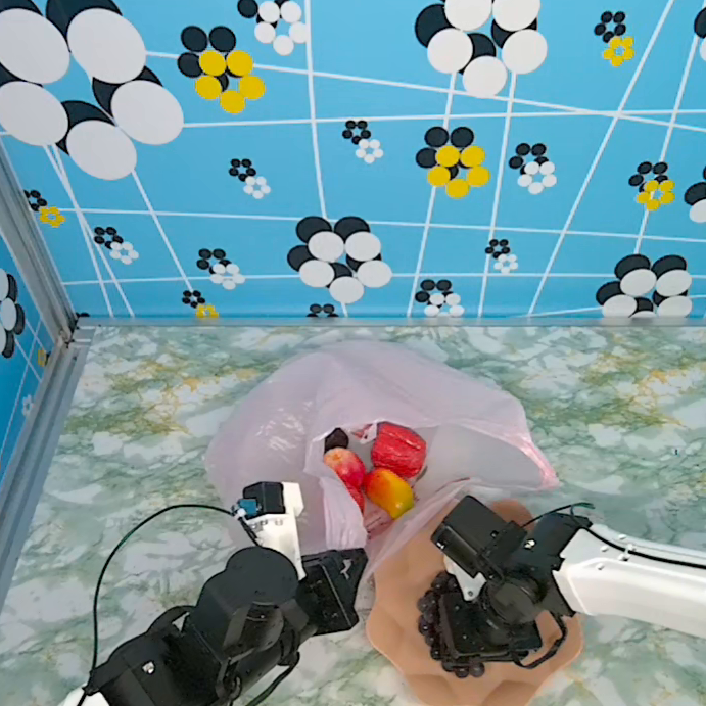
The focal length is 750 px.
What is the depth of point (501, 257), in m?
1.182
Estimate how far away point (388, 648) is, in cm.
87.1
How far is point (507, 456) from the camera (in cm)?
80.2
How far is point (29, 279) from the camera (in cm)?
117.6
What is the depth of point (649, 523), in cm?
99.4
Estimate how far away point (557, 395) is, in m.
1.138
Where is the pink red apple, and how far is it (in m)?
(342, 462), 0.996 m
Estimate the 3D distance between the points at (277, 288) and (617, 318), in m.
0.574
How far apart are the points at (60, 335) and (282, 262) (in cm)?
40.1
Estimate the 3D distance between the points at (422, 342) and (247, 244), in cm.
31.3
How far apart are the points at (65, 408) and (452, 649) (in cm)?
69.8
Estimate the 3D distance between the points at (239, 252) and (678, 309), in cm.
72.4
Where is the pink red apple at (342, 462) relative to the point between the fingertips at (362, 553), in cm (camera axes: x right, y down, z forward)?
-3.0, -6.9, 23.8
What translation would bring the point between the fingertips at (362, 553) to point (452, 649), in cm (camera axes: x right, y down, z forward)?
9.1, 9.8, 0.5
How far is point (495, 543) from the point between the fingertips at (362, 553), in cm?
13.6
